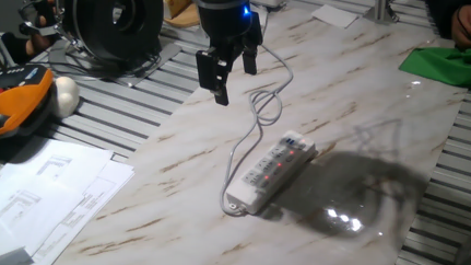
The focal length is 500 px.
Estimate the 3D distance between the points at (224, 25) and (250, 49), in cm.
9.8
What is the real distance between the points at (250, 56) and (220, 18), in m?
0.13
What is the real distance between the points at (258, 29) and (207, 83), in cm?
13.7
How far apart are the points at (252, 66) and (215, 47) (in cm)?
11.8
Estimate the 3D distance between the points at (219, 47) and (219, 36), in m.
0.02
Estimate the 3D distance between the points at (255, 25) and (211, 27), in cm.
10.5
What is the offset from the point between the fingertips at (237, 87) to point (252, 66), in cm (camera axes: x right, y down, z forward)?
2.5, -3.8, 1.1
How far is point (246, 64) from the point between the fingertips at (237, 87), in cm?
4.6
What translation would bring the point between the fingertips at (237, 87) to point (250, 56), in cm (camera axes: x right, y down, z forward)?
2.2, -5.1, -0.2
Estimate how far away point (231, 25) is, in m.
0.72
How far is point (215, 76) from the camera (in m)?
0.75
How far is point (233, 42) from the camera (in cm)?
76.7
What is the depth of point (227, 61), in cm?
76.5
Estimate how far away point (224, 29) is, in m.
0.72
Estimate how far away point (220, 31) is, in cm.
72.5
